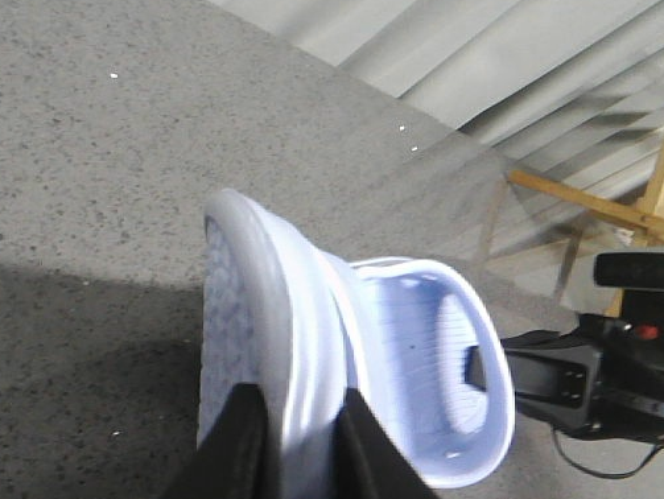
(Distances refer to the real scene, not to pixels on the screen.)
The spot at pixel (458, 119) is how far from the spot at pixel (242, 314)?
About 79.2cm
depth of the spot at pixel (597, 176) relative to the spot at pixel (9, 456), how much more
About 105.2cm
What's nearer the camera in this picture, the spot at pixel (243, 403) or the spot at pixel (458, 119)?
The spot at pixel (243, 403)
Between the spot at pixel (52, 119) and the spot at pixel (243, 403), what's the distance?
About 26.8cm
Tell me the distance from the viewpoint to the spot at pixel (264, 409).
About 10.0cm
between the spot at pixel (52, 119) and the spot at pixel (242, 314) which is further from camera
The spot at pixel (52, 119)
